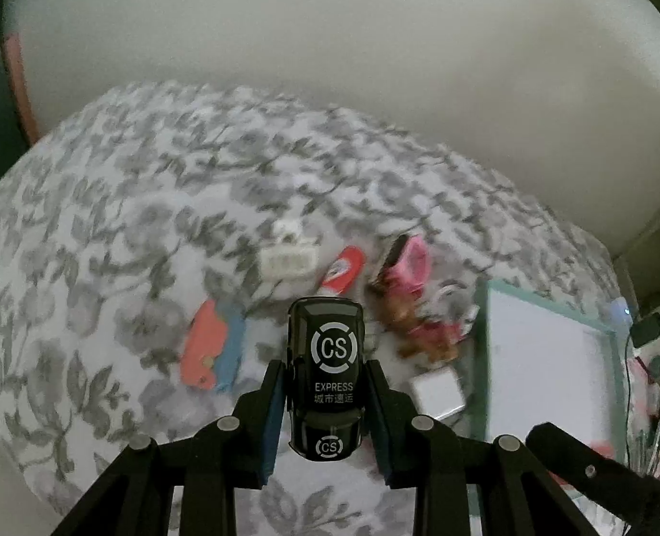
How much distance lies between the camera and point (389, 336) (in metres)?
0.257

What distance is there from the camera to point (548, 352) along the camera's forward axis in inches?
10.83

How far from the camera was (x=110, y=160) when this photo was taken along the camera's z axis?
33.4 cm

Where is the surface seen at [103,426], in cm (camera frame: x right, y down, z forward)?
(-18.7, 12.5, 16.1)

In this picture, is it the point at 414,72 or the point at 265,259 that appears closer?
the point at 265,259

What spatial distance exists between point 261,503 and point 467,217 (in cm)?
39.6

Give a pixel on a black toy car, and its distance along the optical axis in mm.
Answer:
(326,376), 105 mm

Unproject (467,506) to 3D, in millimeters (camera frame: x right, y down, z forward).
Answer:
(32, 53, 45)

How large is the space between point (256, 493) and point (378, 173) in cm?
38.8

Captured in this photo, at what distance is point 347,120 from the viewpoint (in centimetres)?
46.4

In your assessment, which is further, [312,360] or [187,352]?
[187,352]

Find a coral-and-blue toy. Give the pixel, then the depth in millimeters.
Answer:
(212, 348), 204 millimeters

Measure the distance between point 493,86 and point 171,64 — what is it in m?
0.683

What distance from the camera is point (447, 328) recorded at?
0.738ft

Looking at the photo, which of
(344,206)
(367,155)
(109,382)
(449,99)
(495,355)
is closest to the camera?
(109,382)

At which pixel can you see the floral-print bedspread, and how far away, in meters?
(97, 252), 0.247 meters

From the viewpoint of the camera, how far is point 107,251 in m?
0.250

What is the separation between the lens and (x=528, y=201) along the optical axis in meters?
0.451

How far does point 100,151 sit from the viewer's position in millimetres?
344

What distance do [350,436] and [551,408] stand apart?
290 mm
